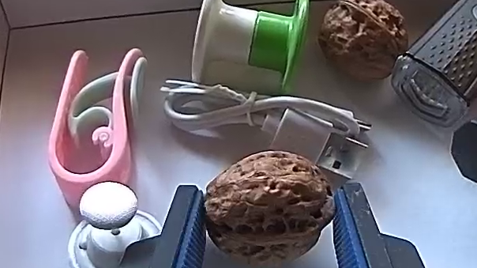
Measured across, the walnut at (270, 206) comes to 3.0 centimeters.
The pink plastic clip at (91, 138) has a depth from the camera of 12.5 centimeters.
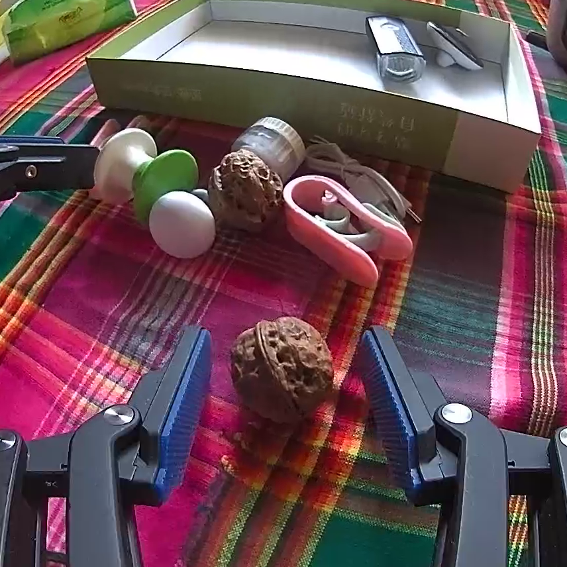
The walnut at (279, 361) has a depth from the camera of 10.3 centimeters.
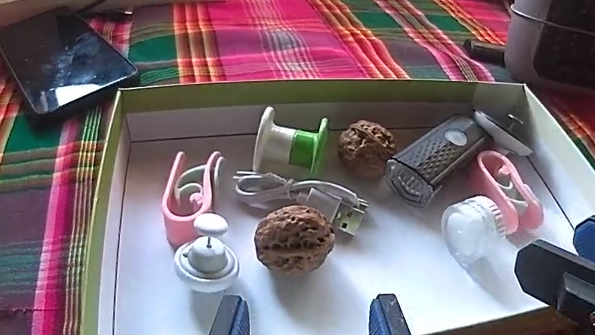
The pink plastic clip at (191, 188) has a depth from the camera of 19.8 centimeters.
